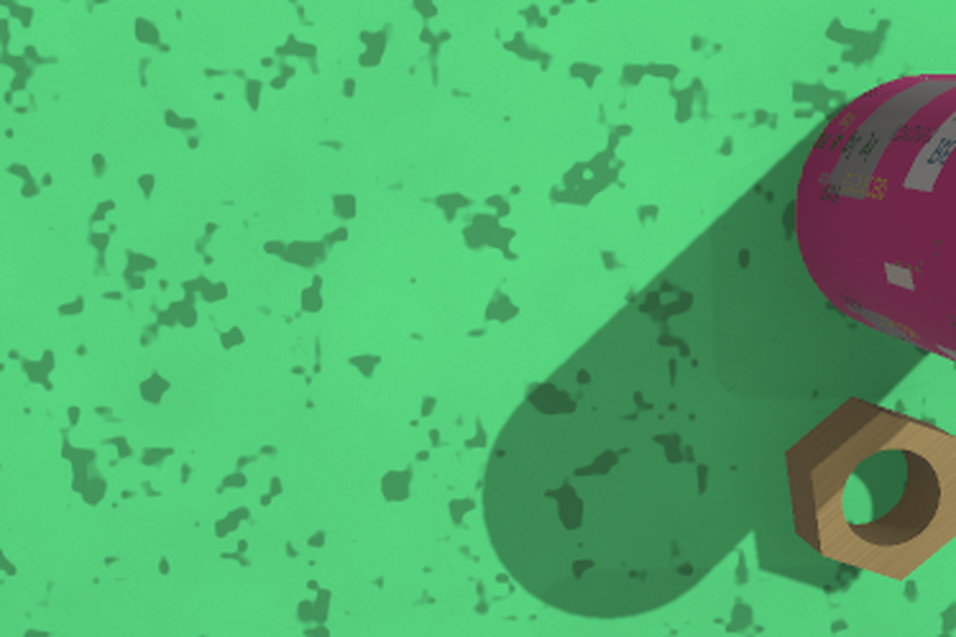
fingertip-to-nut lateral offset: Right by 4 inches.
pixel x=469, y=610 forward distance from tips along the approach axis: 10 inches.
